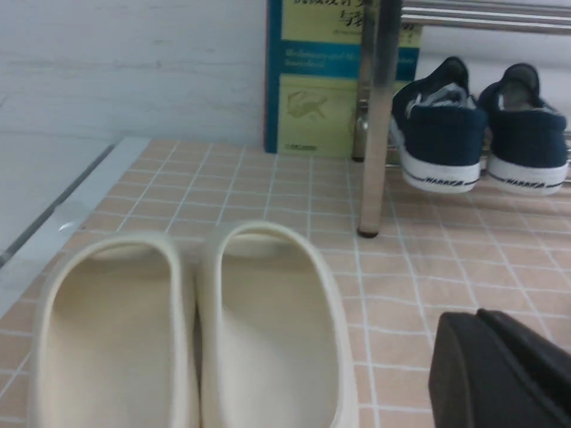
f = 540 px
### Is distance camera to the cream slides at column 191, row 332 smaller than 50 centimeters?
yes

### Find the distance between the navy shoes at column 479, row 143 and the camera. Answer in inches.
The camera is 19.1 inches from the navy shoes at column 479, row 143.

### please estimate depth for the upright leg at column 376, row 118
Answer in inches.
Somewhere near 20.3 inches.

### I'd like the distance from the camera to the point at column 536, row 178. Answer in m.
0.495 meters, roughly.

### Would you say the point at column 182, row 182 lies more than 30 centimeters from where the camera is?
yes

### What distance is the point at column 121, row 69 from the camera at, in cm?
It's about 79.1 centimeters away.

